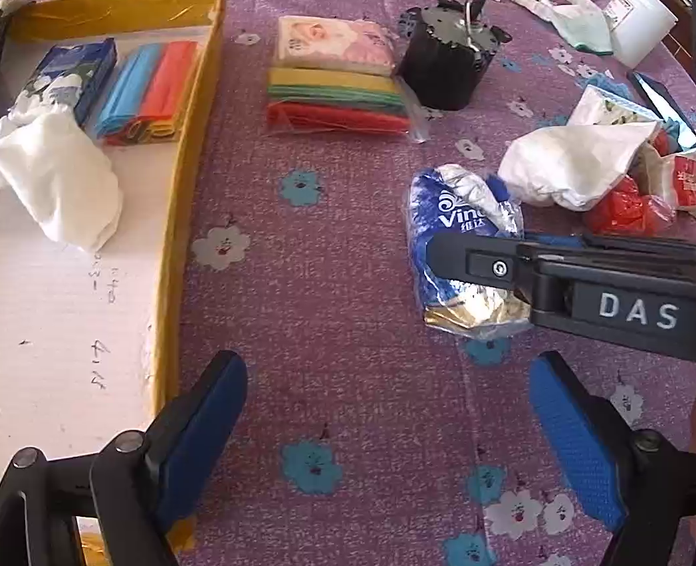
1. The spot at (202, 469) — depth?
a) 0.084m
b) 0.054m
a
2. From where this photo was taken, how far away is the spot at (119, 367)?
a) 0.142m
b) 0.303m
a
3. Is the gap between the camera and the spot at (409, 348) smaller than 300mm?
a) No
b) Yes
b
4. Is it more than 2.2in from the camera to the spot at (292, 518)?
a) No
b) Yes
b
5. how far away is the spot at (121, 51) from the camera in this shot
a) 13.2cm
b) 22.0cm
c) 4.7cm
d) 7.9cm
b
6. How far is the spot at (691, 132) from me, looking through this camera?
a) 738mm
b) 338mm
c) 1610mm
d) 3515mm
b
